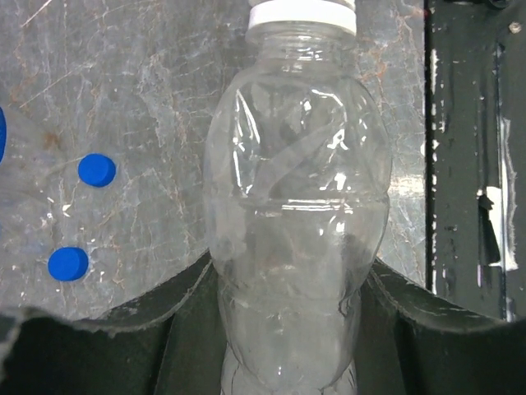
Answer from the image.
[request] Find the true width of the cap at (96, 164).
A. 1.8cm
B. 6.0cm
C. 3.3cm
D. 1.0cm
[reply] C
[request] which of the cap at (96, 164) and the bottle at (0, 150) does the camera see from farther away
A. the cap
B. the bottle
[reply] A
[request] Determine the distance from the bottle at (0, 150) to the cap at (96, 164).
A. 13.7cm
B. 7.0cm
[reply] B
